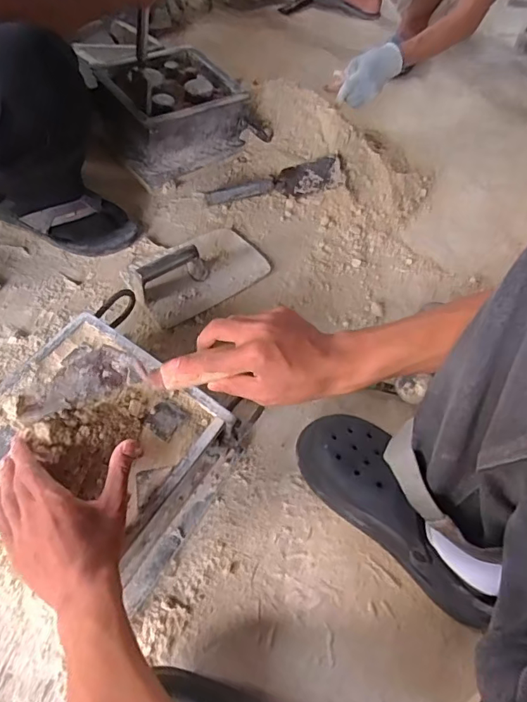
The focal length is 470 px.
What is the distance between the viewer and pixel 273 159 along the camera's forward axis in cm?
92.5

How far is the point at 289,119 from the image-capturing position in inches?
36.65

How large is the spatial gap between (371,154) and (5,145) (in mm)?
757

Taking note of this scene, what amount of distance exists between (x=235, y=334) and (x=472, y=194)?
847 millimetres

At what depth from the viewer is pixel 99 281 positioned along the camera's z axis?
745 millimetres

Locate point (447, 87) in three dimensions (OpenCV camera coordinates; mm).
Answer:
(493, -723, 1283)

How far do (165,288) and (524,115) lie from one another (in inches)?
44.31

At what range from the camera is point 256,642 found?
53.0 centimetres

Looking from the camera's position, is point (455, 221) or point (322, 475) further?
point (455, 221)

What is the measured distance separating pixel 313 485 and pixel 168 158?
0.658 m

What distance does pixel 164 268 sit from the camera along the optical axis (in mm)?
694

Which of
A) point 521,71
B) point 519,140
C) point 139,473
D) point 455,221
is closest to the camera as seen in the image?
point 139,473

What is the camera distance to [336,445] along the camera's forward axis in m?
0.588

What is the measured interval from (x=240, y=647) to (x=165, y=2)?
4.860 feet

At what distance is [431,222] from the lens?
0.980 meters

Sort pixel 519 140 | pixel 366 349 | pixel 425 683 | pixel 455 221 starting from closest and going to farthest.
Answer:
pixel 366 349 → pixel 425 683 → pixel 455 221 → pixel 519 140

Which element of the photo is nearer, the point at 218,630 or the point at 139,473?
the point at 139,473

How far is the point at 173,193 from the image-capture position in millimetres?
871

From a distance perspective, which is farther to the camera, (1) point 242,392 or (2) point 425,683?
(2) point 425,683

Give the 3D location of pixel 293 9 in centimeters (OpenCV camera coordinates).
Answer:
(9.3, -109.4, 142.6)

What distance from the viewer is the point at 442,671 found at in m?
0.539

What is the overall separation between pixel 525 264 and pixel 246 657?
0.471m

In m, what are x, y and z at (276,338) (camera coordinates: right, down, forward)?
(0.009, -0.012, 0.409)
